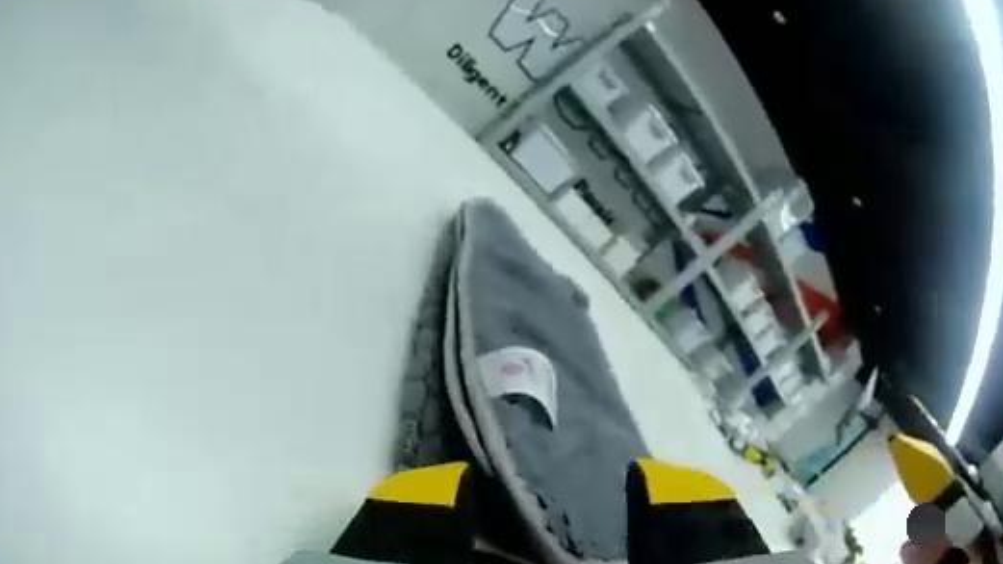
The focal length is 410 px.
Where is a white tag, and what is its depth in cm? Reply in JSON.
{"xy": [513, 372], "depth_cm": 16.4}
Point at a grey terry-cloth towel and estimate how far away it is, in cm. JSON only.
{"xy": [551, 449], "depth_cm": 15.7}
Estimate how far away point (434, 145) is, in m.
0.555
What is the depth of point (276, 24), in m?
0.315
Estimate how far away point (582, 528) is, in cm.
12.3
